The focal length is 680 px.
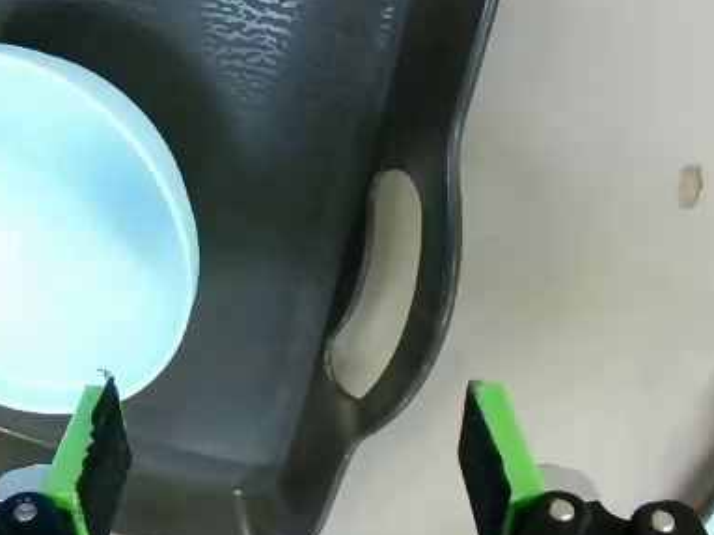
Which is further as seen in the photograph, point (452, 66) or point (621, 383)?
point (621, 383)

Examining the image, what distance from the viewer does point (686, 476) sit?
286mm

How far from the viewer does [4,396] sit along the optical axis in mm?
189

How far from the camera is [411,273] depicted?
0.230m

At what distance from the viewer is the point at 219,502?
285 millimetres

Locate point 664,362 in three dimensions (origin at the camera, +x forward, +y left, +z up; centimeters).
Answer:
(25.1, -12.3, -3.9)

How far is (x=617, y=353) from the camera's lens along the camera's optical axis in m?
0.249

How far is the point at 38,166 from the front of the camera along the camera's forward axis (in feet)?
0.499

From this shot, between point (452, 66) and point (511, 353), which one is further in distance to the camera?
point (511, 353)

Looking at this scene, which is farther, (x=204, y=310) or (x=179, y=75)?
(x=204, y=310)

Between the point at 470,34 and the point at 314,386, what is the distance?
0.142 m

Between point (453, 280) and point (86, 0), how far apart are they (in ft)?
0.447

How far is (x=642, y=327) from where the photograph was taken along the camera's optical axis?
0.794 ft

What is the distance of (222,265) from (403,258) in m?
0.061

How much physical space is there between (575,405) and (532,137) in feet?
0.381

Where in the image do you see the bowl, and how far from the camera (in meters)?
(17, 222), 0.160 meters

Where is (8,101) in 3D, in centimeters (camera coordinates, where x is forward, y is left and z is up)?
(14.3, 8.2, 3.9)

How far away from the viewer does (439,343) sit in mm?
197
